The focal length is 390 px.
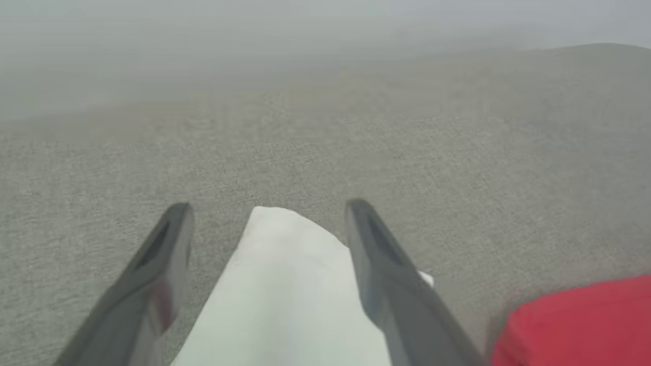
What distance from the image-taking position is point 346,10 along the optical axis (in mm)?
441

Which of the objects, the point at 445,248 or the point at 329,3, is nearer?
the point at 445,248

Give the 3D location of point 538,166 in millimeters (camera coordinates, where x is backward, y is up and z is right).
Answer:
(-305, 12, 160)

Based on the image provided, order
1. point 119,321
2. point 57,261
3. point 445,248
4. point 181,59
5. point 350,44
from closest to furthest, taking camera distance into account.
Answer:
point 119,321 < point 57,261 < point 445,248 < point 181,59 < point 350,44

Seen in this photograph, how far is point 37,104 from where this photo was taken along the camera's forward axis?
1.219 feet

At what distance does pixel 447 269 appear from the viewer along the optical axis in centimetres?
23.2

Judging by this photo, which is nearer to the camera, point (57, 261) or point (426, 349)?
point (426, 349)

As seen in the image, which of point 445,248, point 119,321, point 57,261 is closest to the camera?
point 119,321

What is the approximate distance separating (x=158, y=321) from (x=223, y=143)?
0.187 m

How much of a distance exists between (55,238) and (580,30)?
81.0 centimetres

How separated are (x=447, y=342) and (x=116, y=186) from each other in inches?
8.09

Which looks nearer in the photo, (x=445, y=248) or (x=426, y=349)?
(x=426, y=349)

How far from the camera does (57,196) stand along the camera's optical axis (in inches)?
7.92

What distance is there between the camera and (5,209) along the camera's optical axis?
0.190 meters

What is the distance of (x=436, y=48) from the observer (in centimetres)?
56.6

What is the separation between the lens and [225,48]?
41.5 centimetres

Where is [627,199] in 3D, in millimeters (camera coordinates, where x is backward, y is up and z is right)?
(-310, -12, 230)

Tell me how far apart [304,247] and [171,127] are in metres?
0.122

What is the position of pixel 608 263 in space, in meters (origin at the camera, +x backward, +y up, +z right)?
(-0.268, -0.054, 0.187)

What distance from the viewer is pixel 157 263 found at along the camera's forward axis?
77 mm

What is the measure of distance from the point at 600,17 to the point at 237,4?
24.66 inches

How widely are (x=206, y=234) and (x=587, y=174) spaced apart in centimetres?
29.0

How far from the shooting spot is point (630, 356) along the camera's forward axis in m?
0.231
